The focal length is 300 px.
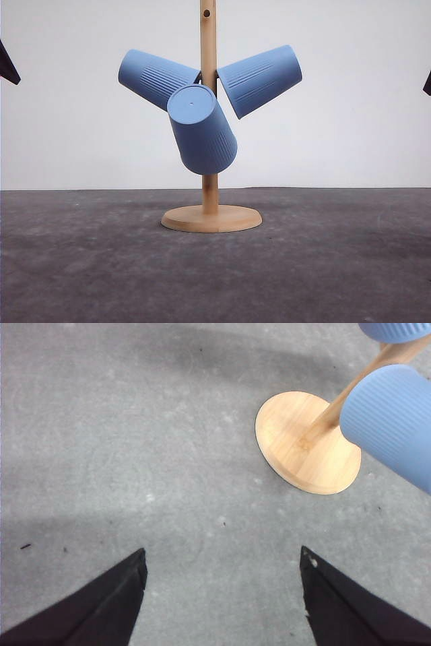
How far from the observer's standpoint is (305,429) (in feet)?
1.316

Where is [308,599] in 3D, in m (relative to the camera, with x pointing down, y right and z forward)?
(0.044, 0.032, 0.116)

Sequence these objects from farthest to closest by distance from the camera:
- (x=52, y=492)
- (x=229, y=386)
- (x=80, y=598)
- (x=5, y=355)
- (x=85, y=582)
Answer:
(x=229, y=386) → (x=5, y=355) → (x=52, y=492) → (x=85, y=582) → (x=80, y=598)

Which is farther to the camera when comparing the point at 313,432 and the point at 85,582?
the point at 313,432

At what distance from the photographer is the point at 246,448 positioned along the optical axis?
1.224 ft

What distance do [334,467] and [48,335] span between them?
1.224ft

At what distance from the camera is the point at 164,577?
10.95 inches

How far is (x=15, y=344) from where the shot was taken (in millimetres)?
328

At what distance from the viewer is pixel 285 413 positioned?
403 mm

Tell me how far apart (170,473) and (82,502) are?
8.9 cm

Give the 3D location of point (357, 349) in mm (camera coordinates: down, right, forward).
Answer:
(-240, 237, 549)

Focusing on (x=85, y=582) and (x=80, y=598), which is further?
(x=85, y=582)

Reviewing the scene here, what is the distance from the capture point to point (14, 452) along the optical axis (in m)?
0.281

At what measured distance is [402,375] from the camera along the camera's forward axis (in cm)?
22.7

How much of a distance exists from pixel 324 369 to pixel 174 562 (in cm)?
38.9

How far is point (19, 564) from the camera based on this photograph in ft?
0.806

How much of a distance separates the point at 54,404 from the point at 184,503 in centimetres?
16.7

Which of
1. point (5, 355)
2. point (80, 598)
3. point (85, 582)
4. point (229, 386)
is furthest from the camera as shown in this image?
point (229, 386)

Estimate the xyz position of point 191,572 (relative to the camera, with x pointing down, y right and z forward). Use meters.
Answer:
(0.084, -0.030, 0.288)

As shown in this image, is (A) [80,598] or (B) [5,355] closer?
(A) [80,598]

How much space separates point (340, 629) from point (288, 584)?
0.233 meters

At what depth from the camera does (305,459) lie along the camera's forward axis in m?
0.379

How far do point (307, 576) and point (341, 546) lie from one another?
0.867 ft
